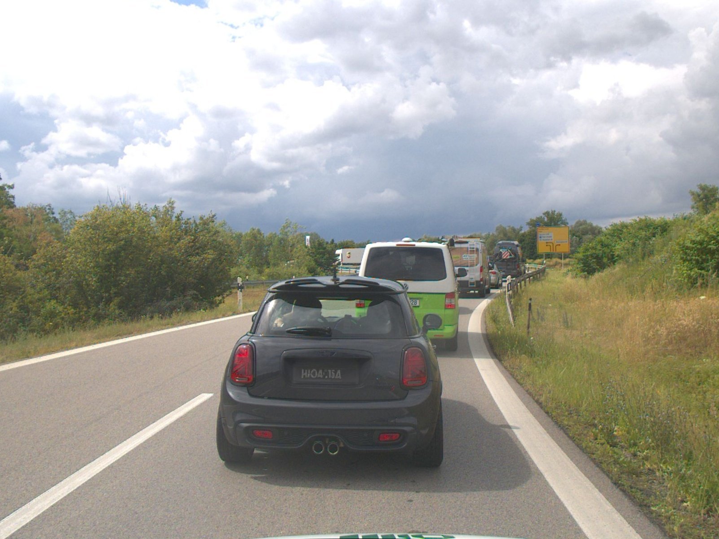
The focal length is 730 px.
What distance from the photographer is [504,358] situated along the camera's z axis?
12465 millimetres

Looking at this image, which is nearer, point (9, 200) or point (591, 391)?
point (591, 391)

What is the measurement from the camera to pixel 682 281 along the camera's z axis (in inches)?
992

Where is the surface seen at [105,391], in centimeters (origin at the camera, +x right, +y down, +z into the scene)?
(-314, 143, 897)

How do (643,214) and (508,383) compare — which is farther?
(643,214)

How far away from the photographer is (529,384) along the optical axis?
961 cm

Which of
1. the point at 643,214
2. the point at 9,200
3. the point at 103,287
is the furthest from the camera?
the point at 9,200

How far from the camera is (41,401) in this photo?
815cm

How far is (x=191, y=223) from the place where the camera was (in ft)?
110

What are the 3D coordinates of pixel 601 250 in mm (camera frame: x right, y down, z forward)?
(22884, -1737, 68515)

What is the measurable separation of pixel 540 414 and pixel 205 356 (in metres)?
6.50

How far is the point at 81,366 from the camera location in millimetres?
11023

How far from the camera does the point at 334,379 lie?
17.8 feet

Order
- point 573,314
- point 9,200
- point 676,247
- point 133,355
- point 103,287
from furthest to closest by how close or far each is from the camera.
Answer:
1. point 9,200
2. point 103,287
3. point 676,247
4. point 573,314
5. point 133,355

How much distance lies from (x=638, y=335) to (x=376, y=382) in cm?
981

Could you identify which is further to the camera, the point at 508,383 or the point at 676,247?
the point at 676,247

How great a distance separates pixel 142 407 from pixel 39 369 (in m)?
3.57

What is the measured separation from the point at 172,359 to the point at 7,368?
95.1 inches

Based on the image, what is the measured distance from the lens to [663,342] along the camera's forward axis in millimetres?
13945

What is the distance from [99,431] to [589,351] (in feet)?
28.9

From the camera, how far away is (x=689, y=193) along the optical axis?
247 ft

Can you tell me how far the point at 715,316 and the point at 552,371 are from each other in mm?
5293

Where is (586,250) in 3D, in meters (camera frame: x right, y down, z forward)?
(22.01, -1.77, 70.30)
